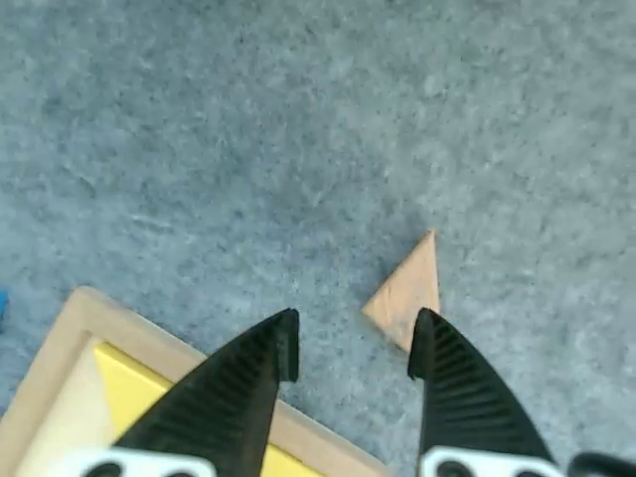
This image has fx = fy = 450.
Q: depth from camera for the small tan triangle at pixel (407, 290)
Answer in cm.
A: approx. 14.8 cm
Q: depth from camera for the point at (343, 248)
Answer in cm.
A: approx. 15.1 cm
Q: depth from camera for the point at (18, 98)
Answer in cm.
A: approx. 15.3 cm
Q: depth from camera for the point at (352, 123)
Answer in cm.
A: approx. 14.8 cm
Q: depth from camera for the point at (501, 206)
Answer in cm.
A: approx. 14.7 cm
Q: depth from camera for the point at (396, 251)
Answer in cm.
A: approx. 15.0 cm
